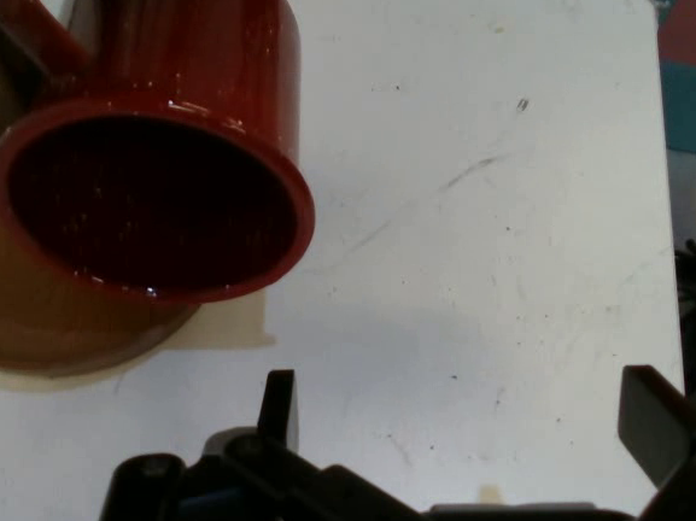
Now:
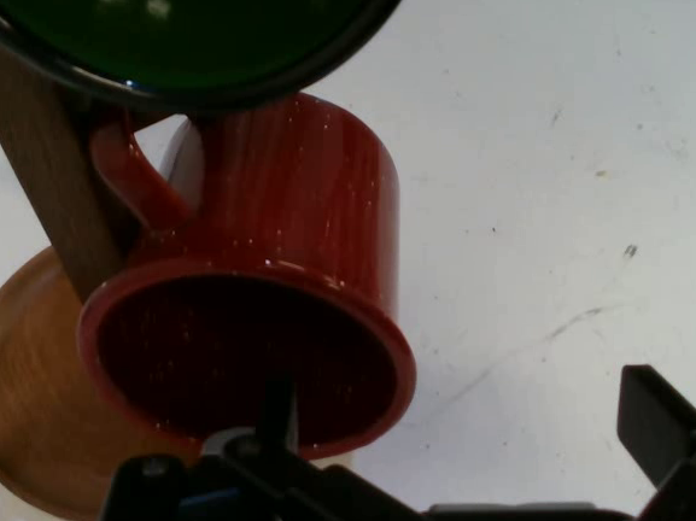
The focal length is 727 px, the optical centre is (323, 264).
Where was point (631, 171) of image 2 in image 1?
[526, 29]
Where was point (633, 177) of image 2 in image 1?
[528, 34]
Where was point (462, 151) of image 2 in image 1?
[367, 10]
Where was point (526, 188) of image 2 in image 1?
[428, 47]
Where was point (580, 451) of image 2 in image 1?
[470, 285]
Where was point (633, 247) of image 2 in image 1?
[525, 101]
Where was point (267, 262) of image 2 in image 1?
[169, 102]
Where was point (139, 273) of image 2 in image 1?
[43, 117]
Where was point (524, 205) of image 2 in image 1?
[425, 64]
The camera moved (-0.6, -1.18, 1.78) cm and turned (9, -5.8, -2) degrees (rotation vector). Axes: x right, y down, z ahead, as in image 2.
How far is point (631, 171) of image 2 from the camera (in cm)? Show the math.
Same point in image 1: (526, 29)
Lens distortion: small
Corrected for the turn = (526, 29) rotated by (-9, 5.8, 2) degrees = (605, 153)
Shift in x = 605 − 631 = -26 px
Pixels from centre = 605 − 323 = 282 px
Depth = (focal length × move right − pixels from centre × move ahead) ÷ shift = (727 × (-0.6) − 282 × 1.78) ÷ (-26) = (-436.2 − 501.96) ÷ (-26) = -938.16 ÷ (-26) = 36.1 cm
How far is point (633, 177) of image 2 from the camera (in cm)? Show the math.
Same point in image 1: (528, 34)
Lens distortion: small
Corrected for the turn = (528, 34) rotated by (-9, 5.8, 2) degrees = (607, 157)
Shift in x = 607 − 633 = -26 px
Pixels from centre = 607 − 323 = 284 px
Depth = (focal length × move right − pixels from centre × move ahead) ÷ shift = (727 × (-0.6) − 284 × 1.78) ÷ (-26) = (-436.2 − 505.52) ÷ (-26) = -941.72 ÷ (-26) = 36.2 cm
